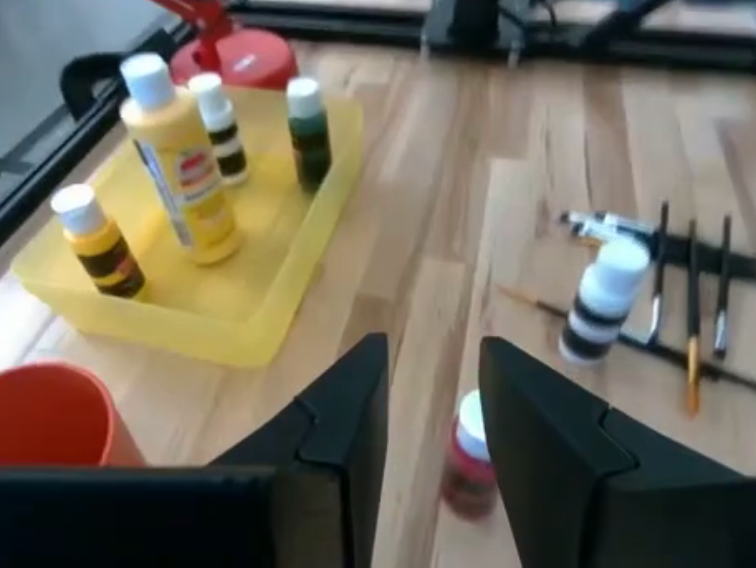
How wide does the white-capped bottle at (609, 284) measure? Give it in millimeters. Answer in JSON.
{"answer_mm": 31}
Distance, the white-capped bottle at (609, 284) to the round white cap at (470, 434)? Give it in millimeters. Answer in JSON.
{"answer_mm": 132}
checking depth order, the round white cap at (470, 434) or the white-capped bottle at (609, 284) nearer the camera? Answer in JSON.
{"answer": "round white cap"}
